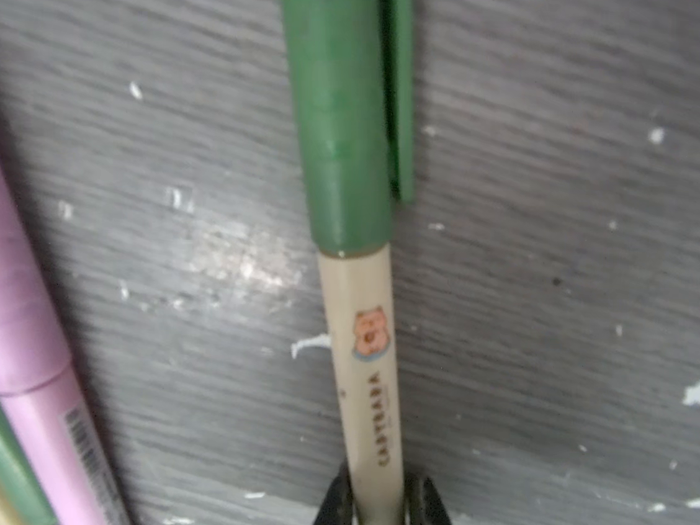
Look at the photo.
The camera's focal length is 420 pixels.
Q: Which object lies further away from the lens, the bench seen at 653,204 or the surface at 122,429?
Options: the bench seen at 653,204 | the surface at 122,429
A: the surface at 122,429
